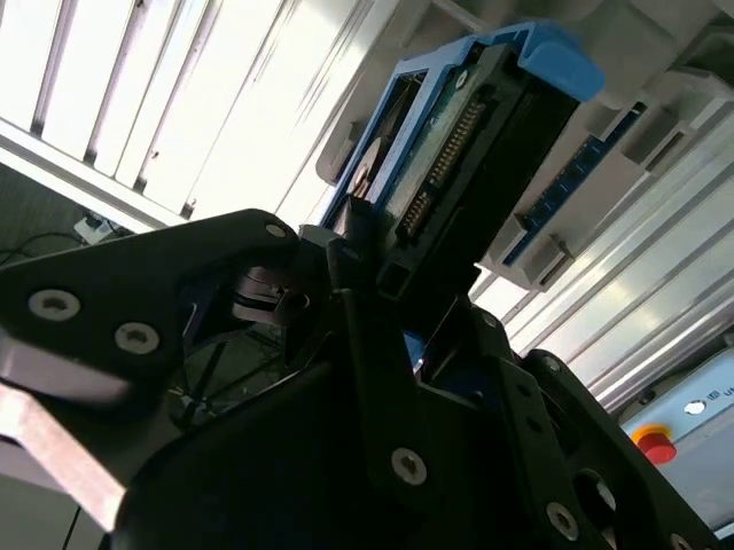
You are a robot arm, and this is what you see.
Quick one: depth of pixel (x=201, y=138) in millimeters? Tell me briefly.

About 335 millimeters.

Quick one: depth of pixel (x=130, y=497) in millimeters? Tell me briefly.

About 53 millimeters.

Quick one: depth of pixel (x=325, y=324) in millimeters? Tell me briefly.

About 97 millimeters.

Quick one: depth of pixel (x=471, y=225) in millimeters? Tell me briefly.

About 115 millimeters.

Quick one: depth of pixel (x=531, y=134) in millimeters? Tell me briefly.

About 107 millimeters.

